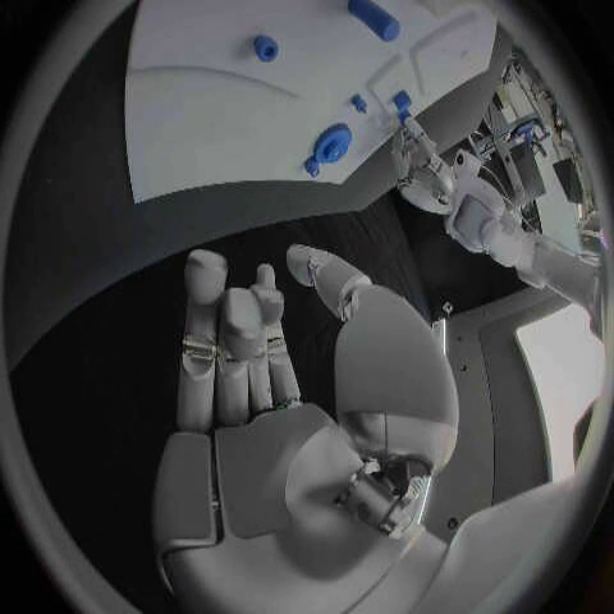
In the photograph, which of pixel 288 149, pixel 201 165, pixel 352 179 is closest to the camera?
pixel 201 165

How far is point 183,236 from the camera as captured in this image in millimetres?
222

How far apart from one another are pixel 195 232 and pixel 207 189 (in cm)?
8.2

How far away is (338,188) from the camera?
41.4 centimetres

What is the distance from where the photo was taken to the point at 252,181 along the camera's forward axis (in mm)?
217

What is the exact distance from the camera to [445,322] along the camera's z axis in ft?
8.85

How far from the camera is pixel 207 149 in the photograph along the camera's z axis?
4.92 inches

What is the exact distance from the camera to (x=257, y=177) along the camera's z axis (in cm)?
20.9

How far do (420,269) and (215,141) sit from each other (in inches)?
135.56

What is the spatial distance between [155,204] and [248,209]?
16.5 centimetres

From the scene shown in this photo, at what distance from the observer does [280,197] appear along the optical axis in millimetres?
309

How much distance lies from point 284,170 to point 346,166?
0.511ft

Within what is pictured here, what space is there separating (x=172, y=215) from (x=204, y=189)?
50 mm

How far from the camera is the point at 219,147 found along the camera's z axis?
0.13 metres

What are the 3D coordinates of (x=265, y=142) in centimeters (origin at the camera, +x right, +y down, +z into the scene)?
(-4.1, -14.8, 16.0)

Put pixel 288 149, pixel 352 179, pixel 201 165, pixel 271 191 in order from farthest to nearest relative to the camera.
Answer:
1. pixel 352 179
2. pixel 271 191
3. pixel 288 149
4. pixel 201 165

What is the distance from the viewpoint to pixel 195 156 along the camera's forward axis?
0.404 ft

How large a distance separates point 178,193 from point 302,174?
0.19 m

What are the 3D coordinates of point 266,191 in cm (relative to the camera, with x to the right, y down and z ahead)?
(-5.8, -15.4, 26.1)

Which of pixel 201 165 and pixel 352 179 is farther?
pixel 352 179

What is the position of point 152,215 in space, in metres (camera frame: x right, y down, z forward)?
(-0.175, -0.086, 0.148)
